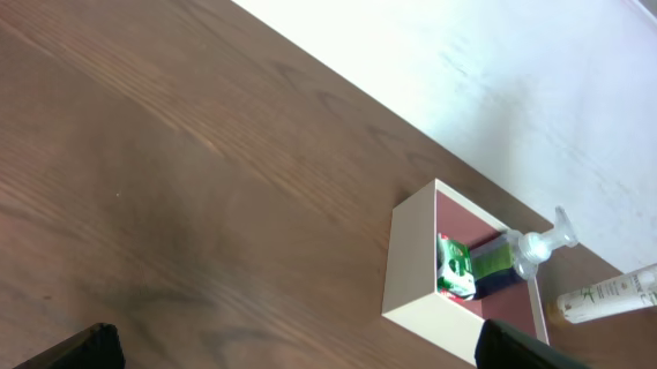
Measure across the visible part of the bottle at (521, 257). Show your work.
True span ≈ 7.1 cm
Endpoints: (508, 230), (531, 278)
Span in the image = sqrt((531 - 508)^2 + (278 - 230)^2) = 53 px
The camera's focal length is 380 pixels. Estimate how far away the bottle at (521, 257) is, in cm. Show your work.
Distance from the camera = focal length * true span / span in the image = 380 * 7.1 / 53 = 50.9 cm
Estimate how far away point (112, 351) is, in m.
0.092
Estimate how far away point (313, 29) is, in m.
0.672
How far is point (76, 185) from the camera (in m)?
0.369
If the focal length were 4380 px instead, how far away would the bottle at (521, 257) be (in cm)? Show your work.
Distance from the camera = focal length * true span / span in the image = 4380 * 7.1 / 53 = 586.8 cm
